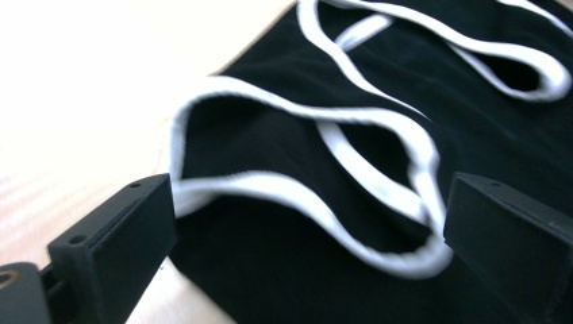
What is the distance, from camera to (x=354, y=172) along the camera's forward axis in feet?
0.504

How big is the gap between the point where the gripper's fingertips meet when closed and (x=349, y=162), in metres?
0.050

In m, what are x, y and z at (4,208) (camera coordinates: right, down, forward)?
(-0.134, 0.022, 0.138)

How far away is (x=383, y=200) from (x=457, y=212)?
58mm

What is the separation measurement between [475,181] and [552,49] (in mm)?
218

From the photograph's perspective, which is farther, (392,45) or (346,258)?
(392,45)

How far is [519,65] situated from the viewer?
0.201 meters

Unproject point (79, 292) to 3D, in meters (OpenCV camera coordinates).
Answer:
(-0.041, 0.026, 0.058)

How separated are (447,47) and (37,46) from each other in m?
0.279

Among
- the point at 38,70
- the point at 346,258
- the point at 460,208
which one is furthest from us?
the point at 38,70

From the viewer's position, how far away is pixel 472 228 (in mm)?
81

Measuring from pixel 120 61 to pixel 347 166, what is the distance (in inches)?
6.19

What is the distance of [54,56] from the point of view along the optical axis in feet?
0.604

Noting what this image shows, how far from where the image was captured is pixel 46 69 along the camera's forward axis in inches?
7.04

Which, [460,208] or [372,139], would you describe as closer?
[460,208]

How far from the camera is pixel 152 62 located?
189mm

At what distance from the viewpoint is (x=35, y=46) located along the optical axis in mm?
186

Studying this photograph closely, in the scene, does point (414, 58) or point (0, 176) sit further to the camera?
point (414, 58)

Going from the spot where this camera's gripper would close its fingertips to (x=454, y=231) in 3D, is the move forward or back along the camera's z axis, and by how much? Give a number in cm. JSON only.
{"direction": "back", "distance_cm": 2.6}

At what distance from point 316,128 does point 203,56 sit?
3.69 inches

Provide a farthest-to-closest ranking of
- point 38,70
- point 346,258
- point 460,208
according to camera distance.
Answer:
point 38,70 → point 346,258 → point 460,208

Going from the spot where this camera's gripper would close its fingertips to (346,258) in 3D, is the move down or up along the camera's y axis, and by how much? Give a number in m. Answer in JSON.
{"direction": "down", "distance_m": 0.038}

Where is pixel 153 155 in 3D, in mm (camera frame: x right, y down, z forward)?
(-72, -3, 158)

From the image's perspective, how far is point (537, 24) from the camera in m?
0.223

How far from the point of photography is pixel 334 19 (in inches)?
8.71

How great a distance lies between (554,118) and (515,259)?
0.181 m

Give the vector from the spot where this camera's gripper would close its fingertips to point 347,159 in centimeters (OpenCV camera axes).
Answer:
(2.3, -0.9, 4.5)
